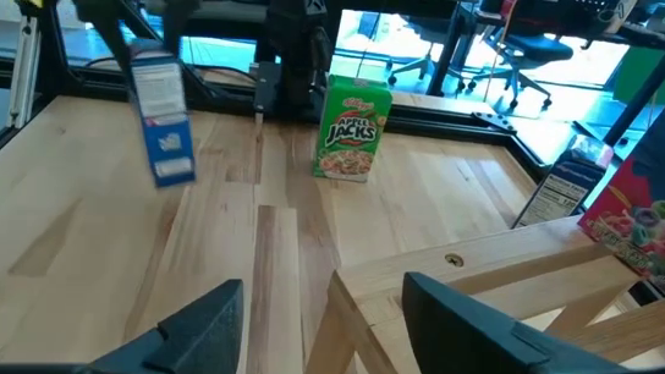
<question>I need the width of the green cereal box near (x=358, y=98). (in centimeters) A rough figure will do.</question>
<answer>Around 7 cm, I'd say.</answer>
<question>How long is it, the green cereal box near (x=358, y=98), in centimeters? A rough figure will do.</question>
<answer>Best guess, 12 cm.</answer>
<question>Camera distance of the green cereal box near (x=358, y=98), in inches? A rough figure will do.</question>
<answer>I'd estimate 18 in.</answer>
